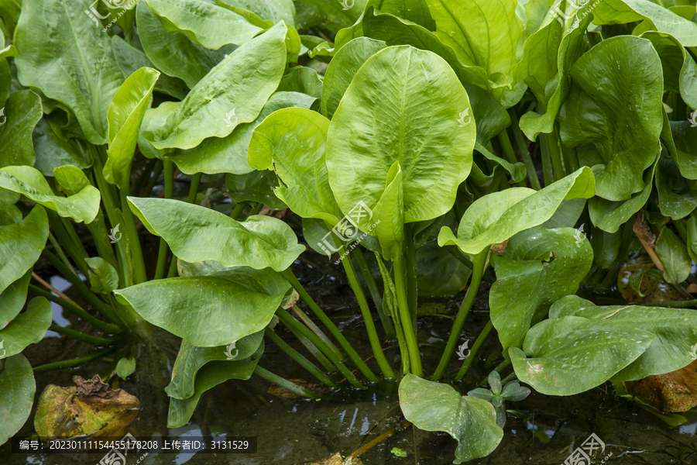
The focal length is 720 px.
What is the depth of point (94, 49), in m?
0.927
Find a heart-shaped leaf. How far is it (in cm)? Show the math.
Pixel: (210, 304)
Opposite edges: (123, 303), (281, 301)
Size in pixels = √((281 - 123)² + (303 - 301)²) = 158 px
True size ≈ 15.0 cm
Distance = focal length · true size / size in pixels = 720 · 15.0 / 158 = 68.4 cm
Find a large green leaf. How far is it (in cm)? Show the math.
Pixel: (402, 134)
Opposite edges: (365, 227), (419, 50)
Size in pixels = √((419 - 365)² + (227 - 50)²) = 185 px
True size ≈ 17.5 cm
Distance = focal length · true size / size in pixels = 720 · 17.5 / 185 = 68.1 cm
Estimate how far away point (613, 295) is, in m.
0.949
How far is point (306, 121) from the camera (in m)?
0.694
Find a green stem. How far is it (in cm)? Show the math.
Pixel: (463, 312)
Opposite edges: (435, 380), (486, 249)
Size in pixels = √((486 - 435)² + (380 - 249)²) = 141 px
True size ≈ 14.8 cm
Distance = focal length · true size / size in pixels = 720 · 14.8 / 141 = 75.6 cm
